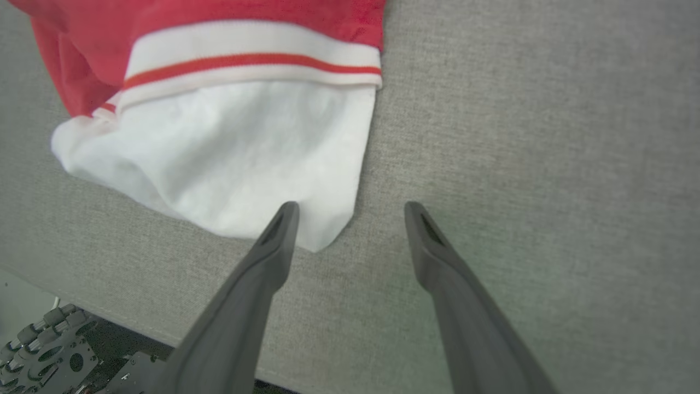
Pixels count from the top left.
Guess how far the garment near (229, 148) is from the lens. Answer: Around 3.8 inches
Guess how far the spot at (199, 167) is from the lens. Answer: Around 3.7 inches
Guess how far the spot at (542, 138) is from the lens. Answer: Around 4.5 inches
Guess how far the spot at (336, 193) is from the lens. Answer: Around 4.6 inches
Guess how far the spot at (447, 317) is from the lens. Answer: Around 2.8 inches
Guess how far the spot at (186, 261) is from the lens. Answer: Around 5.5 inches
